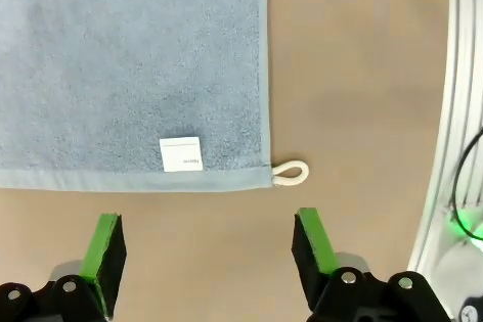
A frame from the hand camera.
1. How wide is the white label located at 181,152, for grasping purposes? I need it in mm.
31 mm.
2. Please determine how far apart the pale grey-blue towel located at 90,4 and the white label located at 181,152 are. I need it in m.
0.139 m.
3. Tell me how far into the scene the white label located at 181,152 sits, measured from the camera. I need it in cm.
30.0 cm.
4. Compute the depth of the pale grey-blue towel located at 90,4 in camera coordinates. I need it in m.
0.270 m.
